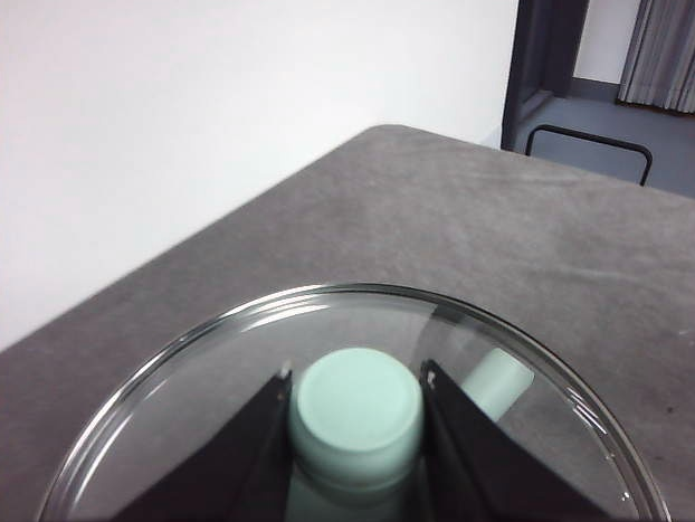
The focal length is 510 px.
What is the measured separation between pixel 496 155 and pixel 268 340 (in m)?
0.68

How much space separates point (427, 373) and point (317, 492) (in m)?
0.03

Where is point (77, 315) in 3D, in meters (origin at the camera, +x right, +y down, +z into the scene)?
(-0.276, 0.056, 0.527)

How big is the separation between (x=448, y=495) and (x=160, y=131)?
54.4 centimetres

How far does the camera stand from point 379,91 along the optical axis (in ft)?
2.85

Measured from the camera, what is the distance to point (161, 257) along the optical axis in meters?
0.60

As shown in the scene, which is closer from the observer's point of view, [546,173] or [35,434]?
[35,434]

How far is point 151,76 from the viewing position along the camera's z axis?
52.5cm

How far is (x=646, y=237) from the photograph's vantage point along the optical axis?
1.988 ft

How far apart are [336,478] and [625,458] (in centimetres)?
8.9

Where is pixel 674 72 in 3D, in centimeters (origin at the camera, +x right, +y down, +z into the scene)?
(174.6, -101.0, 268.4)

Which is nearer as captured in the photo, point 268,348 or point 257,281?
point 268,348

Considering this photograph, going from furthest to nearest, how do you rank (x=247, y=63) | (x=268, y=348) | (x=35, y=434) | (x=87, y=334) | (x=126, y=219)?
1. (x=247, y=63)
2. (x=126, y=219)
3. (x=87, y=334)
4. (x=35, y=434)
5. (x=268, y=348)

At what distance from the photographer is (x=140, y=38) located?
0.50m

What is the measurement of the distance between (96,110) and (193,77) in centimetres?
11.7

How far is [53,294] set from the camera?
519mm

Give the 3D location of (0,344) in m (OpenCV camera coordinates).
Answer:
(-0.332, 0.080, 0.493)

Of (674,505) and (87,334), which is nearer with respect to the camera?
(674,505)

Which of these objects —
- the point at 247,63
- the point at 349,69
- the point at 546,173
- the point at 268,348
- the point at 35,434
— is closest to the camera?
the point at 268,348

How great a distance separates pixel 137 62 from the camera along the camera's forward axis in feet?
1.67

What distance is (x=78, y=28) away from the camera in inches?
17.86

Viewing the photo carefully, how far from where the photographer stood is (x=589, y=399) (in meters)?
0.16

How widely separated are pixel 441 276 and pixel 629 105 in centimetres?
302.2
